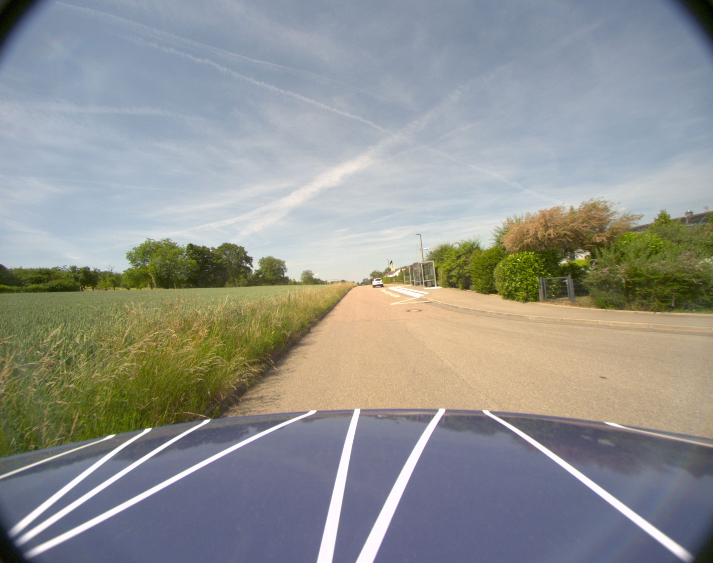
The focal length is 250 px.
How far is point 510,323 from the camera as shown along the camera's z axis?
890 cm

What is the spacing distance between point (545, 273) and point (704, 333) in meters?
5.29

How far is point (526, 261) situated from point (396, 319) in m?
6.61

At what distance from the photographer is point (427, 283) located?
89.4 ft

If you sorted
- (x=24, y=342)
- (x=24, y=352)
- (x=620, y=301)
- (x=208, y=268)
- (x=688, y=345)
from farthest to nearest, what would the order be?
(x=208, y=268) → (x=620, y=301) → (x=688, y=345) → (x=24, y=342) → (x=24, y=352)

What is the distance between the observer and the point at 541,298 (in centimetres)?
1118

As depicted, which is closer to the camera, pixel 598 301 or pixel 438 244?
pixel 598 301

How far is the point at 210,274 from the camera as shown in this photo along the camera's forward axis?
68.9 m

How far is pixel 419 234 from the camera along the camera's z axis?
2901 centimetres

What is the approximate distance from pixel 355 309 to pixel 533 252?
371 inches

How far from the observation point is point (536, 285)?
11.2 m

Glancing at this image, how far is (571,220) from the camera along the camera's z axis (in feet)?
33.2

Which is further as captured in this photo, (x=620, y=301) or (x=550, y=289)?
(x=550, y=289)

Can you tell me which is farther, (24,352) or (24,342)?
(24,342)

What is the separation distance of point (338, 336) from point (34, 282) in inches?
3417

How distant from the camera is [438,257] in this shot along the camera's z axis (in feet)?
87.3

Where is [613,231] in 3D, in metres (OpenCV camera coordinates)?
(10.65, -2.22, 10.43)

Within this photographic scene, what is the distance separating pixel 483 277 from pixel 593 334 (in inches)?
334

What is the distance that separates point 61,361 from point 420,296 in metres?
17.4

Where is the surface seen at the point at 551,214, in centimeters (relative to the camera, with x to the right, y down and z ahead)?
(794, -286, 1029)

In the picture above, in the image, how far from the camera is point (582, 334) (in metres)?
7.09

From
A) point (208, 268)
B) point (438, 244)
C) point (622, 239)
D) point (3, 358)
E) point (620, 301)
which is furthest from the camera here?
point (208, 268)

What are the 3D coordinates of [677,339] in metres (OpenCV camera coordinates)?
(7.99, 1.39, 6.26)
